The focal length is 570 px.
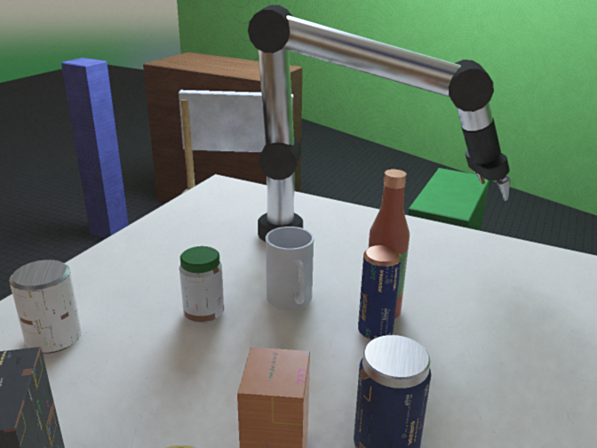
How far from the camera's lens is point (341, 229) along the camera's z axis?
114.3cm

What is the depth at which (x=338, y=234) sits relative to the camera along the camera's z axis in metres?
1.126

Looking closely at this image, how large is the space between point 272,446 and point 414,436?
15.4 cm

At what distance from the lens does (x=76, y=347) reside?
81.4 centimetres

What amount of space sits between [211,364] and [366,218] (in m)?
0.526

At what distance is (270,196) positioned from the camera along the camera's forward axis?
106.0cm

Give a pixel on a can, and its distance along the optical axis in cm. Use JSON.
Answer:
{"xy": [378, 292], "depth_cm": 78.7}

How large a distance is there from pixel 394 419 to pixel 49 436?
0.342 m

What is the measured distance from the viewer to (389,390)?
1.899 ft

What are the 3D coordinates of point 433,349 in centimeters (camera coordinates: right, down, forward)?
(19.3, 18.1, 81.2)

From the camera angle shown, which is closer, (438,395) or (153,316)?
(438,395)

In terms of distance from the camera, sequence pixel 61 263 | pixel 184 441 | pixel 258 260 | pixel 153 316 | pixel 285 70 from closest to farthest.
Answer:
pixel 184 441, pixel 61 263, pixel 153 316, pixel 285 70, pixel 258 260

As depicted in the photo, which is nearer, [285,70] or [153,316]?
[153,316]

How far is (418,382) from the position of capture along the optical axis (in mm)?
580

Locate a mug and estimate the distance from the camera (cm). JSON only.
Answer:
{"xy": [289, 268], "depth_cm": 86.2}

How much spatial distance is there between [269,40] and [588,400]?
70.0 cm

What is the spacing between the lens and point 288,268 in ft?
2.831

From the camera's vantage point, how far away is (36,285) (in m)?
0.752

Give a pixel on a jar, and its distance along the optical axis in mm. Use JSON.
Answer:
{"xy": [392, 394], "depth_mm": 577}

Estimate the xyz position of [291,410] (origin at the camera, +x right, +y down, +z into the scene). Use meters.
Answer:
(-0.006, 0.184, 0.564)
